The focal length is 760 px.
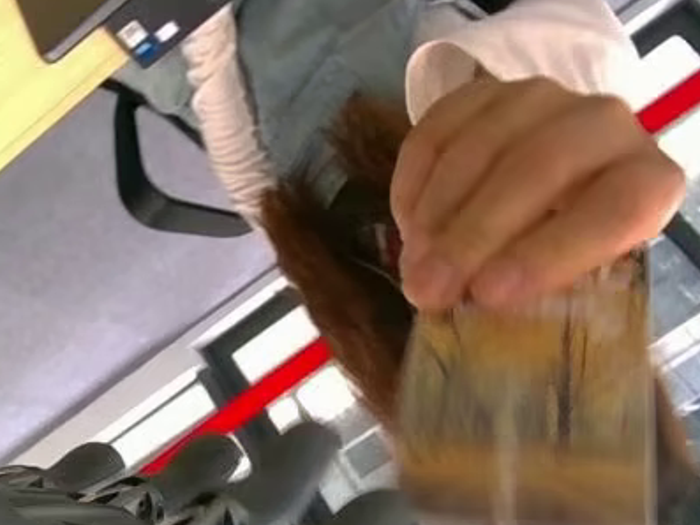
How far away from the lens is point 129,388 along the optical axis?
389.2 cm

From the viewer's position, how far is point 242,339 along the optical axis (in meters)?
4.275

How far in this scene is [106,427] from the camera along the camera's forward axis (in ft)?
12.726

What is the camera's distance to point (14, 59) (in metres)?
0.562
